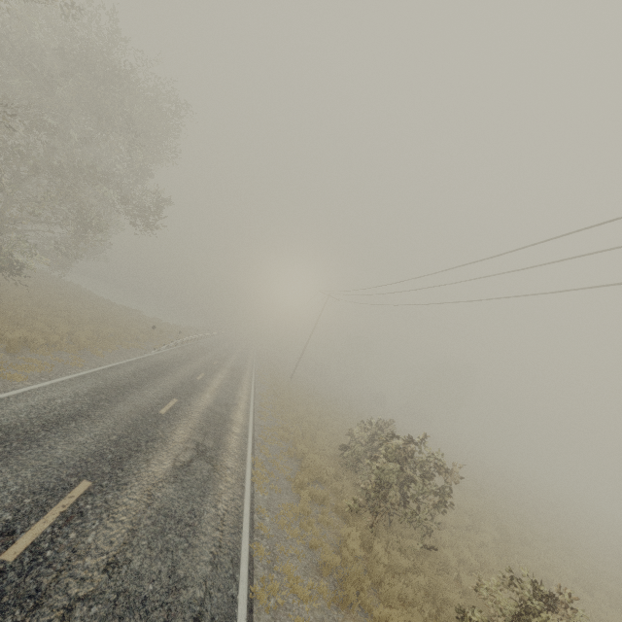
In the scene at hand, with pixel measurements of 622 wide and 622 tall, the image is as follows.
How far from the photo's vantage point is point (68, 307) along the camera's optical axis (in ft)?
75.0

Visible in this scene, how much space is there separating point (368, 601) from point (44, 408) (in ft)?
31.6

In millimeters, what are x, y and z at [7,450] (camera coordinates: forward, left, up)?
(6480, 6329, -2906)

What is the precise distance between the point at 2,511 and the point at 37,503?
49 centimetres

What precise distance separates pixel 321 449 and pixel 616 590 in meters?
14.8

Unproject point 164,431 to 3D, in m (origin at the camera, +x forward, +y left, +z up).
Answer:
(10.37, 4.88, -4.00)

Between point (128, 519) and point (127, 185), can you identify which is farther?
point (127, 185)

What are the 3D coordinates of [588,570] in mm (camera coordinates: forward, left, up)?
(16672, -14874, -13885)

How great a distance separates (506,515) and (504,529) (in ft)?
17.1

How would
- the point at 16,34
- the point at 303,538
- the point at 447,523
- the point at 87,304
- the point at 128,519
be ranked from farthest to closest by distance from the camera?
1. the point at 87,304
2. the point at 16,34
3. the point at 447,523
4. the point at 303,538
5. the point at 128,519

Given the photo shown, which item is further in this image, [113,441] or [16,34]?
[16,34]

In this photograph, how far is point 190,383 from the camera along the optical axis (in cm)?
1730

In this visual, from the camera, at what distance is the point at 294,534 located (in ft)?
27.2

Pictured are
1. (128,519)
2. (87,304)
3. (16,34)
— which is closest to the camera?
(128,519)

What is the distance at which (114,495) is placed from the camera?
6520 mm

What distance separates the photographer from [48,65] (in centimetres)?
1866

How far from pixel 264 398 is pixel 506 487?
25.3 meters

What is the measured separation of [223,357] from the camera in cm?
3241

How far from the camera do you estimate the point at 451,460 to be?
30953mm

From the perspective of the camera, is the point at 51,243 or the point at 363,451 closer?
the point at 363,451

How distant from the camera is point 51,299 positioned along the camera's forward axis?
23359 millimetres

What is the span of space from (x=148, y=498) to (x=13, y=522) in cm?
237
